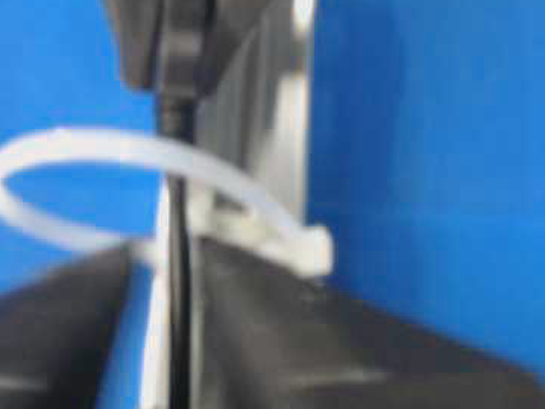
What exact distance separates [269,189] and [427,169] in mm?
50

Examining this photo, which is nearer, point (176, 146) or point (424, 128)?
point (176, 146)

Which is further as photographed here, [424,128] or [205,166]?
[424,128]

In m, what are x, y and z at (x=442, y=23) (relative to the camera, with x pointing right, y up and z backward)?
(0.043, 0.045, -0.254)

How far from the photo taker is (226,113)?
21.1 cm

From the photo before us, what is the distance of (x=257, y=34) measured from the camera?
0.22 meters

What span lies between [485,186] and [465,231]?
13 millimetres

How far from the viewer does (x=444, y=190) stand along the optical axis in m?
0.23

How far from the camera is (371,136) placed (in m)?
0.24

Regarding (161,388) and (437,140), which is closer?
(161,388)

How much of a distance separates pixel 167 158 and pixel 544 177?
0.387ft

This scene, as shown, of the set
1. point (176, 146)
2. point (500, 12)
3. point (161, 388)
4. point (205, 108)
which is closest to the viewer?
point (176, 146)

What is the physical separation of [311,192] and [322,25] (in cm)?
4.6

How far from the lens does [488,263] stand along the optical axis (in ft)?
0.75

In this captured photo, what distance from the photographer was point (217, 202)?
0.649 ft

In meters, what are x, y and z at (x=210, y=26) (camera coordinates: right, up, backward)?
(-0.010, 0.029, -0.163)

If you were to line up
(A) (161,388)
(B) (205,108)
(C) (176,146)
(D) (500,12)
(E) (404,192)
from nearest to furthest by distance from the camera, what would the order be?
1. (C) (176,146)
2. (A) (161,388)
3. (B) (205,108)
4. (E) (404,192)
5. (D) (500,12)

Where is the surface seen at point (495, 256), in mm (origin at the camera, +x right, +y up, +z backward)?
(51, -12, -229)

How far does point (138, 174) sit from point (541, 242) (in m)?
0.09

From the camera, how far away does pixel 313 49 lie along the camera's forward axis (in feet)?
0.81

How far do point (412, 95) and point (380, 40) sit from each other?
0.02 metres

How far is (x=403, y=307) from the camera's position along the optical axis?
0.22 m

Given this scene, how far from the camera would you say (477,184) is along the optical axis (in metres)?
0.24
